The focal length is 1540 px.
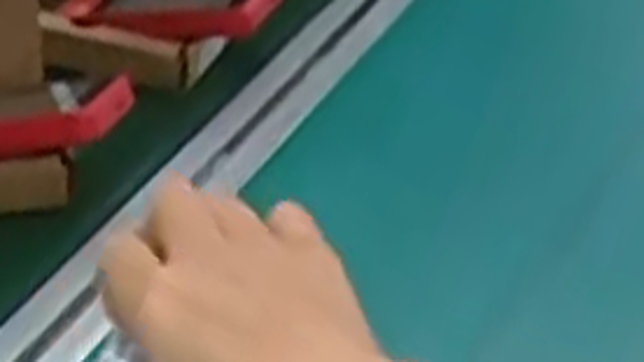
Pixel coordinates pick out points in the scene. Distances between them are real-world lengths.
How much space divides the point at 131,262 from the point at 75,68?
0.424 m

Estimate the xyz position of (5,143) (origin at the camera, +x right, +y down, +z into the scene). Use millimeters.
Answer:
(-151, -18, 730)

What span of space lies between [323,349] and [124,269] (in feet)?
0.273

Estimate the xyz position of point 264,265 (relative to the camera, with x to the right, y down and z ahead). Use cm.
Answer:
(-1.8, 2.7, 49.3)

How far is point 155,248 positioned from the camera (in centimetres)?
50.9

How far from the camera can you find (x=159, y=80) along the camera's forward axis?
2.919ft

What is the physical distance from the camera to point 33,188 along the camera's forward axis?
74.4 cm

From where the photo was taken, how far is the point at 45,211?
2.513ft

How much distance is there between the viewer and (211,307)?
1.525 feet

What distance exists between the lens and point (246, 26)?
0.890 meters

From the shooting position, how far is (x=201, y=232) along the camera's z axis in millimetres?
507

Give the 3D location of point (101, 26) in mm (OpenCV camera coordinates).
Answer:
(-126, -88, 880)

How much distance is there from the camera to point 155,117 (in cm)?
88.9

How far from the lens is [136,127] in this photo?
0.887m

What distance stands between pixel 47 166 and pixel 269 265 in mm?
273
